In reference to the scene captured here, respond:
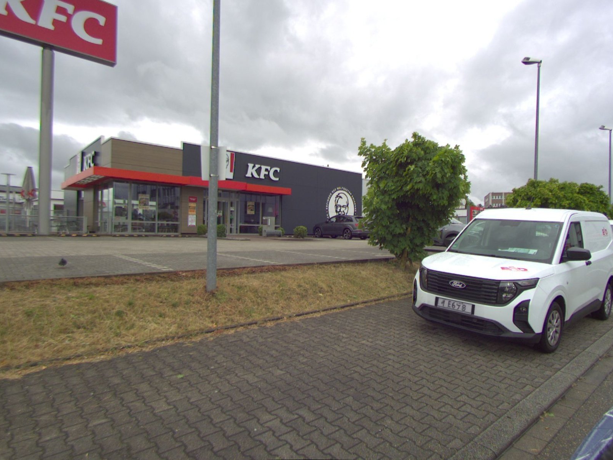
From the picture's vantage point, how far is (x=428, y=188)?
7.76 meters

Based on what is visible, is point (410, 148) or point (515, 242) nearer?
point (515, 242)

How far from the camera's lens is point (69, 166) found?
1191 inches

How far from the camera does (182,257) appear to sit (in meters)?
9.19

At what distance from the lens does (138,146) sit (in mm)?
22105

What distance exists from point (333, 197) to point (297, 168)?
4476 mm

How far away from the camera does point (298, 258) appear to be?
941 centimetres

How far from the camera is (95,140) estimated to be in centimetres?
2394

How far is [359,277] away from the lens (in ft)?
26.1

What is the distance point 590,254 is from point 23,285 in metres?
7.63

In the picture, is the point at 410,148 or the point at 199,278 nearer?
the point at 199,278

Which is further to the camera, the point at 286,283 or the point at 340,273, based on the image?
the point at 340,273

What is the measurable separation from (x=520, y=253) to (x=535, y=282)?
582 millimetres

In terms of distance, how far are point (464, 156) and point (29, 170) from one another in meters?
27.7

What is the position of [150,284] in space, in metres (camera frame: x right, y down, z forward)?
(-2.26, 0.76, 5.55)

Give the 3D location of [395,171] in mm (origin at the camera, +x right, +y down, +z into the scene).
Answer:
(2024, -1278, 8533)

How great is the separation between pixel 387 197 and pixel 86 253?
7447 mm

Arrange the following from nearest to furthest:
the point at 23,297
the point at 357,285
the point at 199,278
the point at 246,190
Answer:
the point at 23,297 < the point at 199,278 < the point at 357,285 < the point at 246,190

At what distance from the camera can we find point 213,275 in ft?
20.7

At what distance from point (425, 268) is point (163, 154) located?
2113 centimetres

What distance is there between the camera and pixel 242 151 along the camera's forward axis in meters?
26.6

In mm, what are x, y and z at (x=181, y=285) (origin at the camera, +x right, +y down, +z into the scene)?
(-1880, 800, 5781)

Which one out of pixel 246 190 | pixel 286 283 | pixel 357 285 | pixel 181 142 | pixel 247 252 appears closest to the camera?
pixel 286 283
